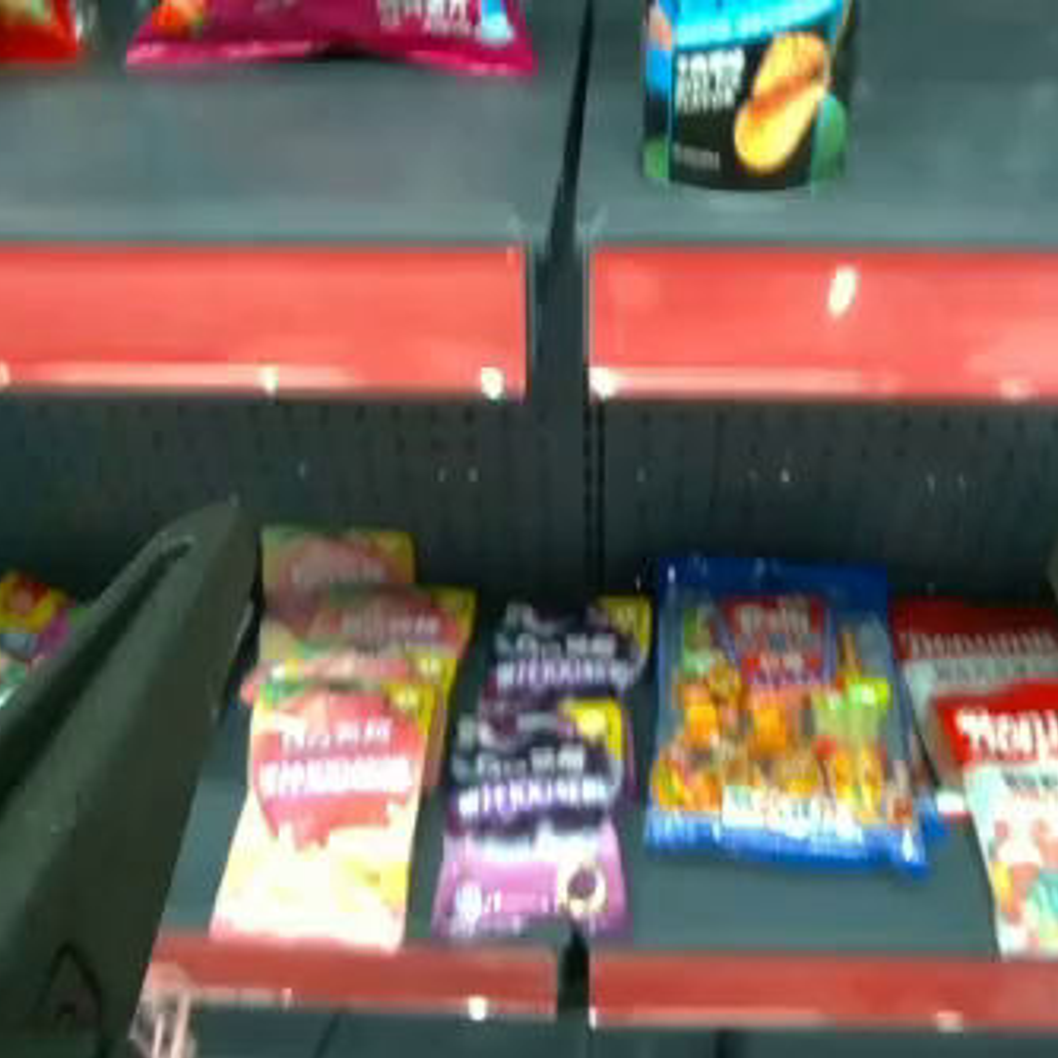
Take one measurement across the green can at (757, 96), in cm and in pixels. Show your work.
Actual size: about 5.9 cm
Endpoints: (644, 96), (847, 96)
Apparent size = 847 - 644 = 203 px
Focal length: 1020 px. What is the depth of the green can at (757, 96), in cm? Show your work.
Distance from the camera = focal length * actual size / apparent size = 1020 * 5.9 / 203 = 29.6 cm
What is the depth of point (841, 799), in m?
0.598
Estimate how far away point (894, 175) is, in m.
0.308
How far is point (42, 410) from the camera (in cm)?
67.9
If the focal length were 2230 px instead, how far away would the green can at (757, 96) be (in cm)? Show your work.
Distance from the camera = focal length * actual size / apparent size = 2230 * 5.9 / 203 = 64.8 cm
